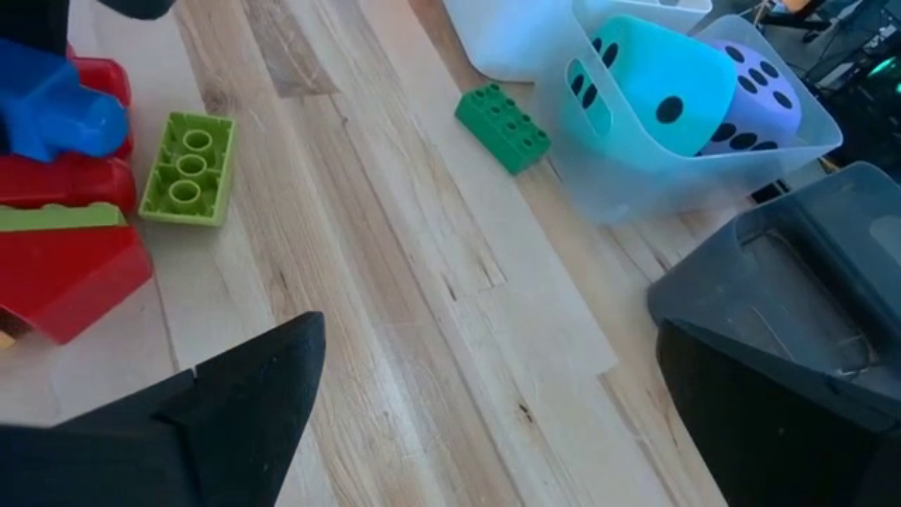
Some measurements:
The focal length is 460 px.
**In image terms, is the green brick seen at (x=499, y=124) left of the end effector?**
no

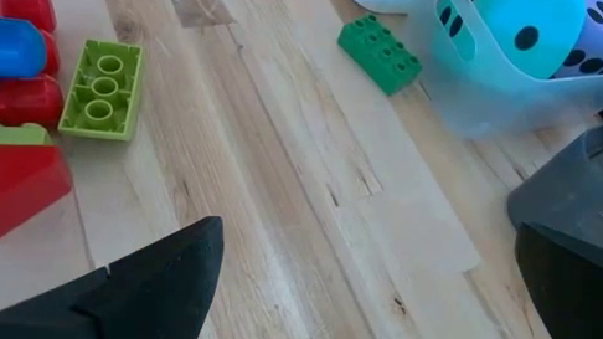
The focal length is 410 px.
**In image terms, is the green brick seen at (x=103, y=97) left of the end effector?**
yes

